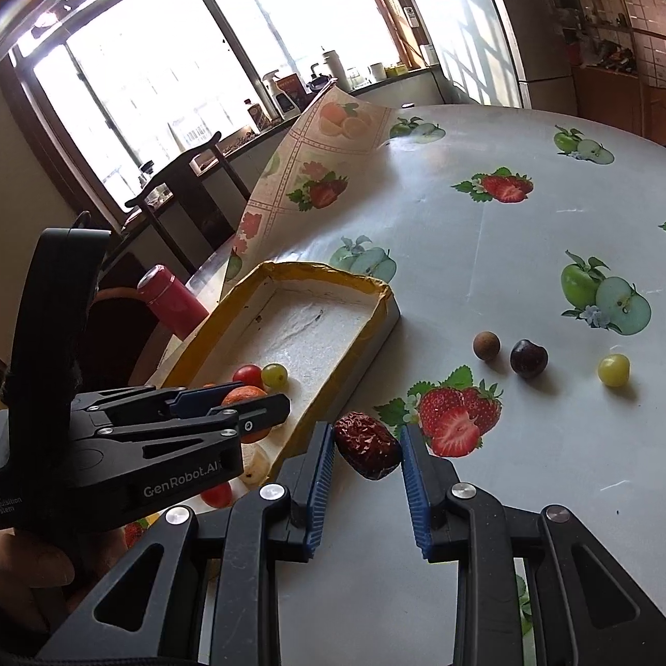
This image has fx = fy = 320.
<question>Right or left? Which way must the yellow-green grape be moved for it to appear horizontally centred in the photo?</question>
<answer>Left.</answer>
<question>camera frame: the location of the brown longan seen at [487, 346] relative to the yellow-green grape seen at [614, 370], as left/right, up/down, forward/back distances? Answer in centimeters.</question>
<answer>Left: 8.4 cm / up: 1.7 cm / forward: 5.5 cm.</answer>
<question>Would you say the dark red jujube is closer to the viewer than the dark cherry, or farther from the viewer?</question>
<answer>Closer.</answer>
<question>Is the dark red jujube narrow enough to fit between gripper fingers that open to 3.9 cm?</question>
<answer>Yes.</answer>
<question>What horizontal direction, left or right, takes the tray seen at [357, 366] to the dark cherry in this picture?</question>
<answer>Right.</answer>
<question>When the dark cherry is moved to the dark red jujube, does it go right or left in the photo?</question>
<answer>Left.</answer>
